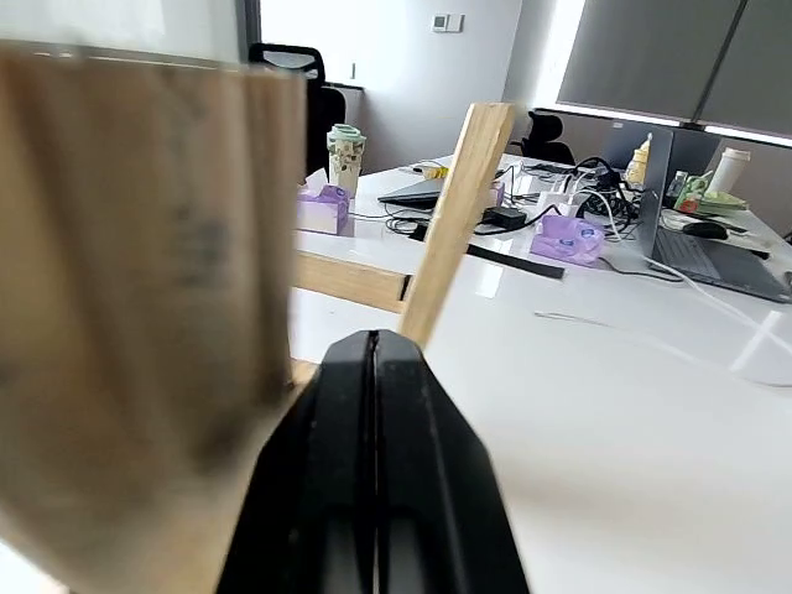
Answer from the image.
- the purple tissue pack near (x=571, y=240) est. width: 8.4 cm
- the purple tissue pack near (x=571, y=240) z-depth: 71.4 cm
